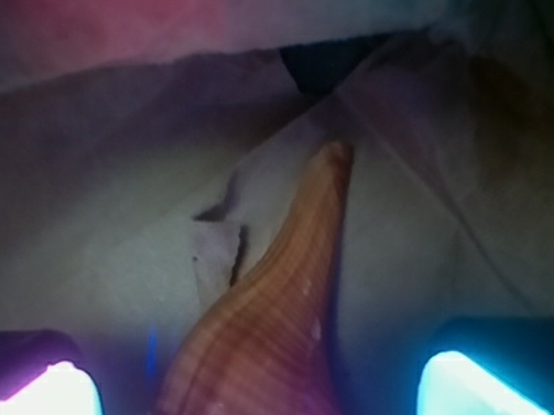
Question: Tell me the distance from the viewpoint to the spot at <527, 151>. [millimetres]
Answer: 88 mm

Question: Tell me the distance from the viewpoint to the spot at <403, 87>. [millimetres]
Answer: 91 mm

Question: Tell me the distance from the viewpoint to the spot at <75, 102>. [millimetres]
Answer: 86 mm

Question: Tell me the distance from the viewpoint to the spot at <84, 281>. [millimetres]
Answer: 91 mm

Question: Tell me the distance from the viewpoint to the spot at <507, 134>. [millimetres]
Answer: 89 mm

